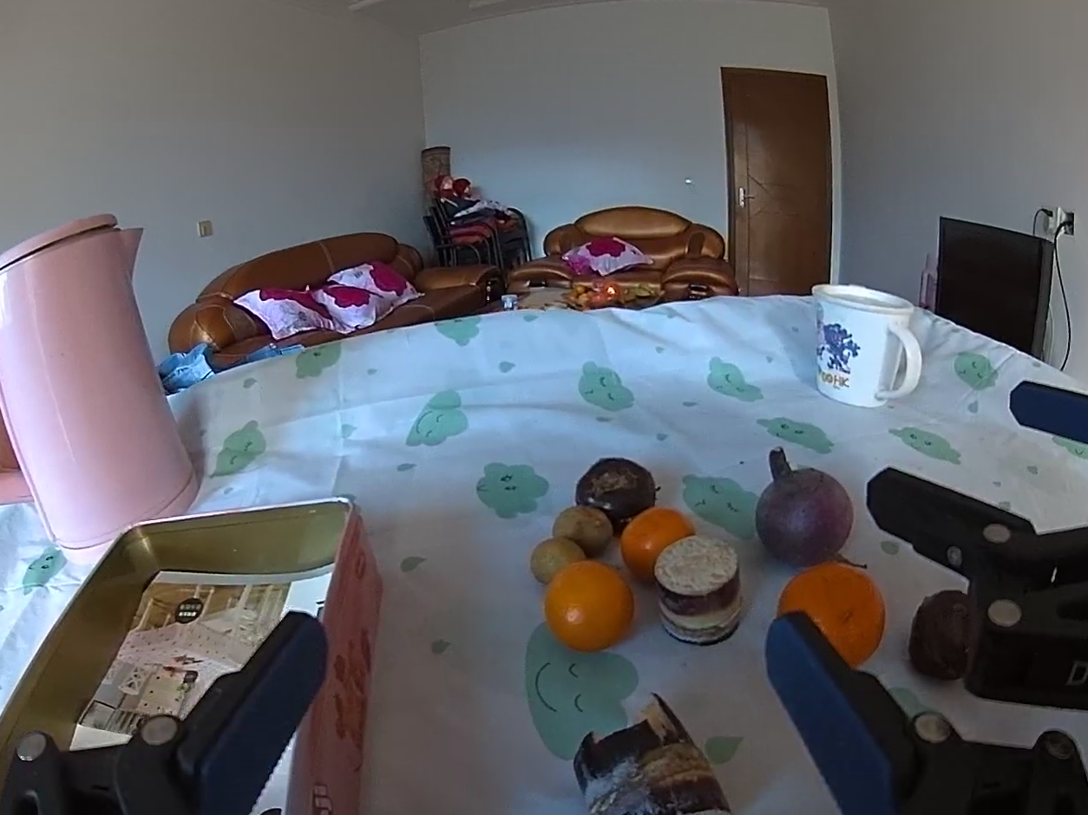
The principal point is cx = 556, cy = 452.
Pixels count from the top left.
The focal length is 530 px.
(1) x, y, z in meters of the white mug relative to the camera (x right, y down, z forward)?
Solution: (0.269, -0.105, 0.379)
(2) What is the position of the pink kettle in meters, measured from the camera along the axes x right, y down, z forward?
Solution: (-0.299, -0.026, 0.252)
